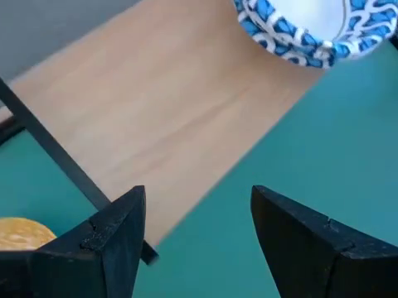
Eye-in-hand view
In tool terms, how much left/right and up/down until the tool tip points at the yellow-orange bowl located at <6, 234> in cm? 21.0 left, then 14.5 down
